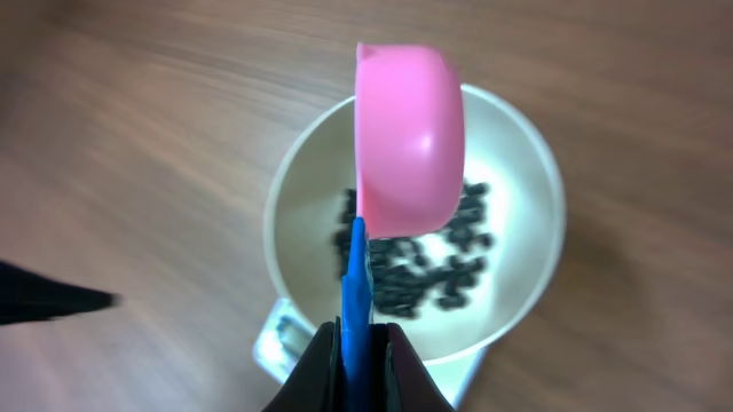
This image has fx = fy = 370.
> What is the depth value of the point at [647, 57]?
About 288 millimetres.
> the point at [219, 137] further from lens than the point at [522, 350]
Yes.
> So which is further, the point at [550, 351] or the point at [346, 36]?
The point at [346, 36].
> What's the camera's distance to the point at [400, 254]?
About 268 millimetres.
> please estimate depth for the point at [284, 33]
About 434 millimetres.
